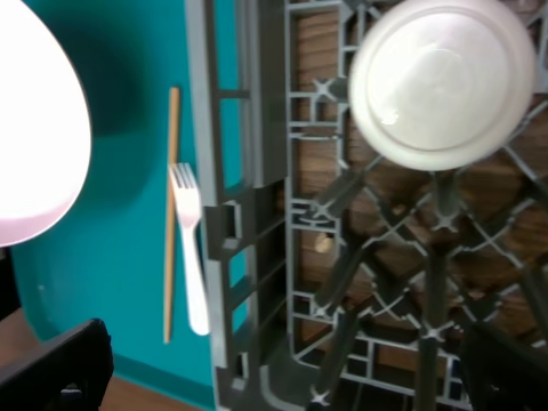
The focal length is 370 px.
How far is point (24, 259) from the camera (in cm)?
41.4
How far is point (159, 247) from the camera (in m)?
0.34
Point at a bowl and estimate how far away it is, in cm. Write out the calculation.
Position in the image: (443, 79)
Opposite edges: (348, 85), (533, 85)
Size in pixels = 533 - 348 = 185 px
Real size ≈ 5.6 cm
Distance from the camera = focal length · real size / size in pixels = 370 · 5.6 / 185 = 11.2 cm
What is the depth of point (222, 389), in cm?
21.7
